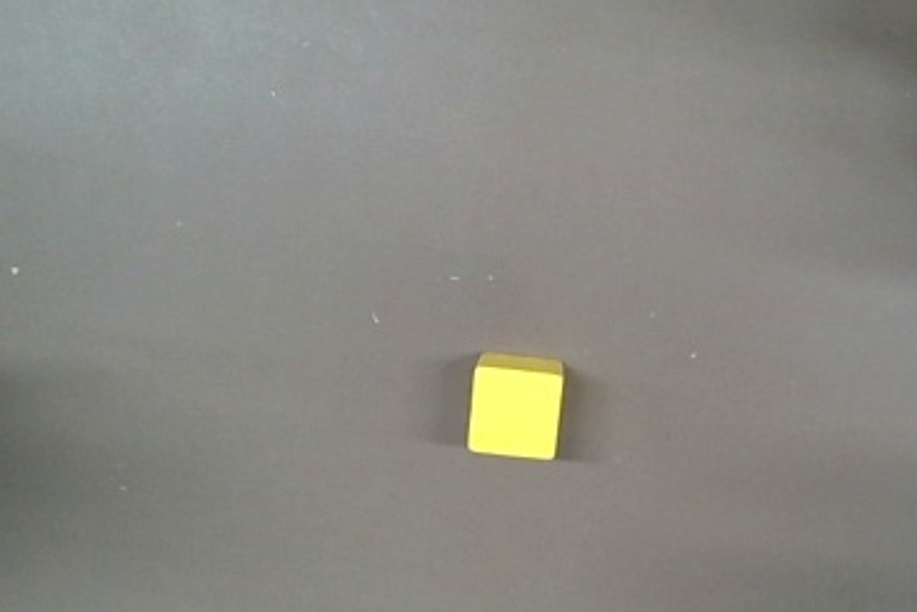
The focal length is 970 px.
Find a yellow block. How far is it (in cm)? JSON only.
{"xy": [518, 393], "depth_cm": 52.4}
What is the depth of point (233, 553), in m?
0.608
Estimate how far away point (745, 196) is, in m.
0.570
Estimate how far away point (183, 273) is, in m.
0.580
